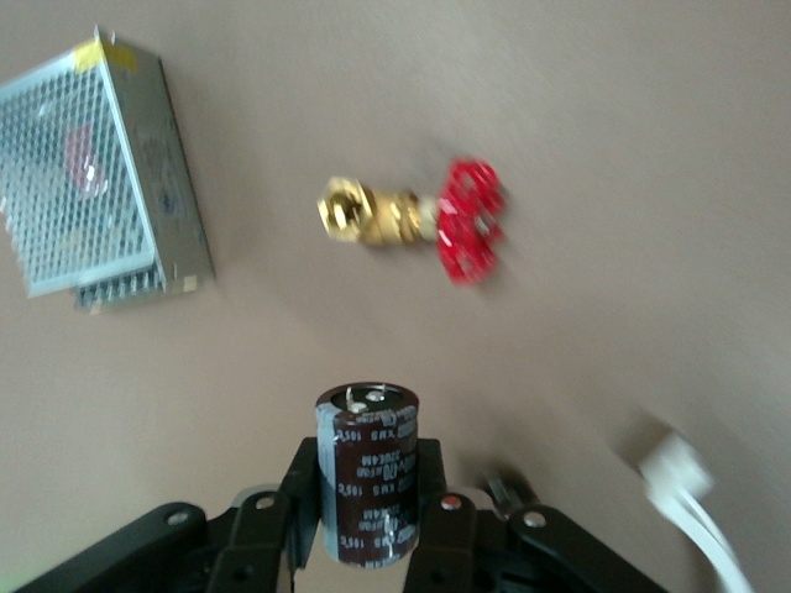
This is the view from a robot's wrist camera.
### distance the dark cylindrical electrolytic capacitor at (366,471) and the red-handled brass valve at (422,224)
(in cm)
11.5

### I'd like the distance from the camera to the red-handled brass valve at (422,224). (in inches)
8.2

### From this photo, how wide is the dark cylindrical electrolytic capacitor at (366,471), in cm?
2.6

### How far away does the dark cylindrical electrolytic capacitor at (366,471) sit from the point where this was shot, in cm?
12.6

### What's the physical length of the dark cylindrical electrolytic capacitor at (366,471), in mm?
51

